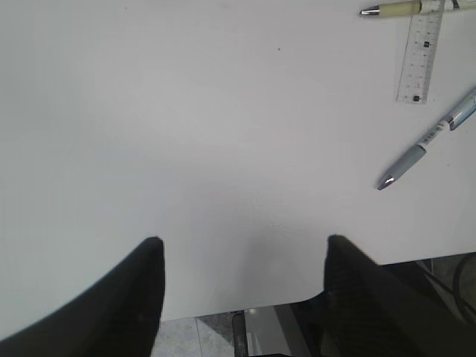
Question: For alignment with the ruler, would you move the gripper left or right?
Answer: right

Question: How close are the fingertips to the grey pen located at (465, 109), distance-wise (meters)? Roughly is fine.
Answer: 0.33

Question: Along the gripper's forward direction, how far do the fingertips have left to the ruler (meters)? Roughly is fine.
Answer: 0.28

Question: you need to point at the ruler - up or down in your camera picture?
Answer: up

